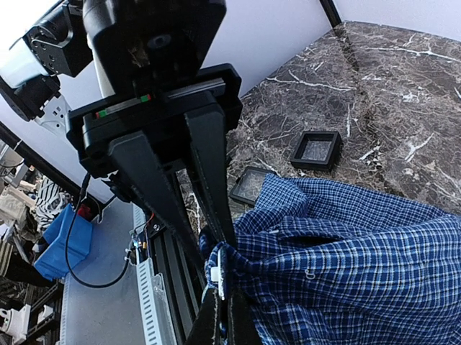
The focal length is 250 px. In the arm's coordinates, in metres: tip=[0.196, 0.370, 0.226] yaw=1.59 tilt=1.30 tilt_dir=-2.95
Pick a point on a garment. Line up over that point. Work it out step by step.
Garment: at (336, 264)
Going straight down, the gripper lands at: (323, 336)
Gap right in the picture ≈ 0.045 m
Gap up in the picture ≈ 0.012 m
Picture right, in the arm's axes = (cos(yaw), sin(yaw)) = (cos(1.59), sin(1.59)) = (-0.019, 1.000)
Picture up, in the arm's axes = (-sin(yaw), cos(yaw)) = (-1.000, -0.019)
Move = gap right × picture right + gap up × picture up = 0.045 × (-0.019, 1.000) + 0.012 × (-1.000, -0.019) = (-0.013, 0.045) m
Target = tip + move = (0.196, 0.370) + (-0.013, 0.045) = (0.183, 0.415) m
Distance to move = √((-0.013)² + 0.045²) = 0.047 m
Lined up before moving (within 0.02 m)? 0.047 ≥ 0.02, so no
